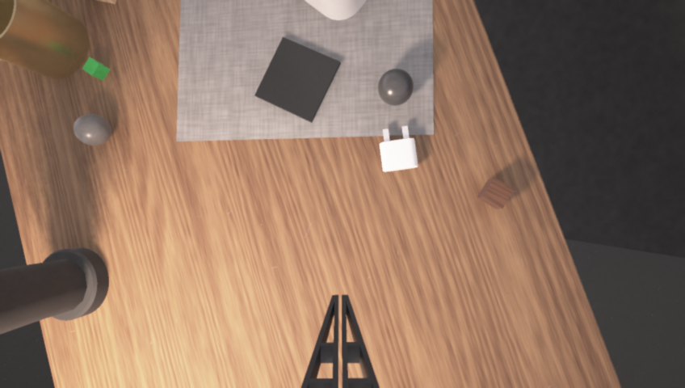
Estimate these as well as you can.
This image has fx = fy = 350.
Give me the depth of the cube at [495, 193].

I'd say 0.366 m.

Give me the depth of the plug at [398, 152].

I'd say 0.389 m.

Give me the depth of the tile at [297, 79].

I'd say 0.421 m.

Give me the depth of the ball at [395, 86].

I'd say 0.370 m.

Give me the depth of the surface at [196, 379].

I'd say 0.429 m.

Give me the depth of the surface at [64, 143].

I'd say 0.473 m.

